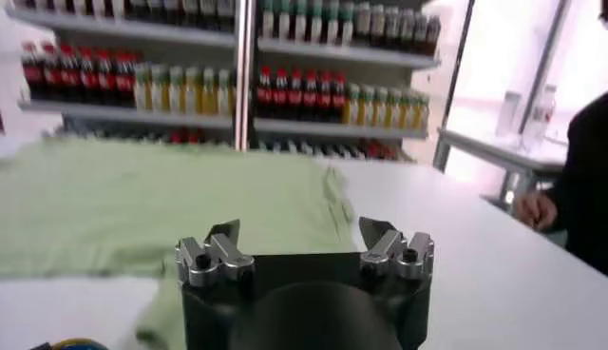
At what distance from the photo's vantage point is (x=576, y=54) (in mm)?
2219

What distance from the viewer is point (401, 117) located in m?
1.270

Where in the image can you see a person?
[571,180]

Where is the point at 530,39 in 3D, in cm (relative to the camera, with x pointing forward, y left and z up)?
(216.8, -154.7, 96.6)

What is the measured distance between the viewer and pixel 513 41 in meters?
2.163

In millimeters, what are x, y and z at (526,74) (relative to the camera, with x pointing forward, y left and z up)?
(2283, -1602, 760)

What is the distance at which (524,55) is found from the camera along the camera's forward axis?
7.277 feet

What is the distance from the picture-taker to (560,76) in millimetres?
2281

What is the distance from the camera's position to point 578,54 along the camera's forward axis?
2.220 meters

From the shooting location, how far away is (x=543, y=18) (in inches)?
83.12

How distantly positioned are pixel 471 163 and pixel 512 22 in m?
1.003

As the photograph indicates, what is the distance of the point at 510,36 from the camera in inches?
84.47
